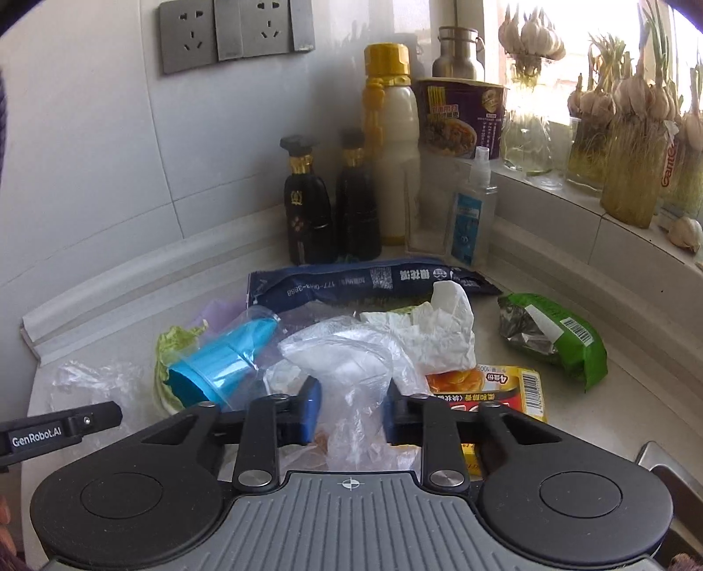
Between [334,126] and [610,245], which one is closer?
[610,245]

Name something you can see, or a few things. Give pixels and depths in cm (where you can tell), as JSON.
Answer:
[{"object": "larger crumpled clear bag", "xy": [346, 364]}, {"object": "long dark-blue wrapper", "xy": [364, 278], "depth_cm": 28.6}, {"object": "tall yellow-capped bottle", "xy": [392, 145], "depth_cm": 33.5}, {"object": "green snack packet", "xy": [557, 337], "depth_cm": 21.8}, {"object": "crumpled white tissue", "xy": [439, 330], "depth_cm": 20.6}, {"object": "small spray bottle", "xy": [471, 211], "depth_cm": 32.8}]

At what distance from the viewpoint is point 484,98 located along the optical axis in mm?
316

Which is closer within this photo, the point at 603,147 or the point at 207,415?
the point at 207,415

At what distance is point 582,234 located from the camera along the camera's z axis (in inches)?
10.21

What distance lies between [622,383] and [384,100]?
37.1 cm

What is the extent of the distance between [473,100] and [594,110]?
0.488ft

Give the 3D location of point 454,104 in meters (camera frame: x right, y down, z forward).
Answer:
(0.124, -0.243, 0.332)

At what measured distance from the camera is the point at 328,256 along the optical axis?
383mm

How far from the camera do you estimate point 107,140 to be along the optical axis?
23.8 cm

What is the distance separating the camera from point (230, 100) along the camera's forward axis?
0.292 meters

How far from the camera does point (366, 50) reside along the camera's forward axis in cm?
29.0

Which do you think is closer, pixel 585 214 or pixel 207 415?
pixel 207 415

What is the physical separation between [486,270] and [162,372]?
342 millimetres

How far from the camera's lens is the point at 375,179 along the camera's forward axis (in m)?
0.356

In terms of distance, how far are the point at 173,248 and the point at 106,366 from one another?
15.6 cm

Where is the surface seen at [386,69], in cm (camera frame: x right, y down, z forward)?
(3.7, -25.7, 29.0)

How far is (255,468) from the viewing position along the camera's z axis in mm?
60
